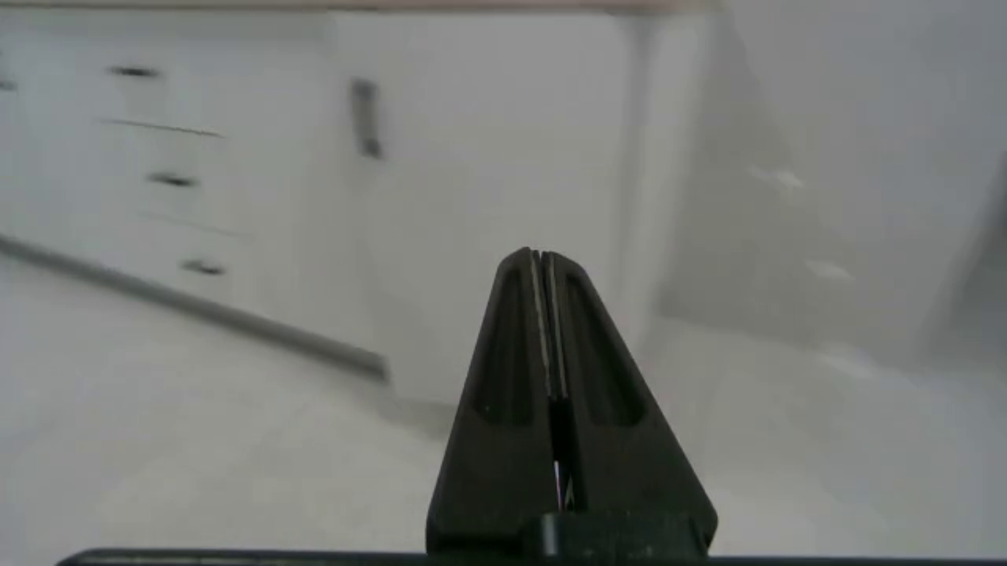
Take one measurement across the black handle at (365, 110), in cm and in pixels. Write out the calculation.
True size ≈ 11.8 cm
Endpoints: (362, 80), (370, 156)
Apparent size = √((370 - 362)² + (156 - 80)²) = 76 px
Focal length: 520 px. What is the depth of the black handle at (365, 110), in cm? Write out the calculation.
Distance from the camera = focal length × true size / apparent size = 520 × 11.8 / 76 = 80.7 cm
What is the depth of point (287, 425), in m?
1.061
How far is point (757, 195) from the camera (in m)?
1.174
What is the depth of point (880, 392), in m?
1.128
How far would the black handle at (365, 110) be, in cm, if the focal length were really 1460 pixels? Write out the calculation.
Distance from the camera = focal length × true size / apparent size = 1460 × 11.8 / 76 = 226.7 cm
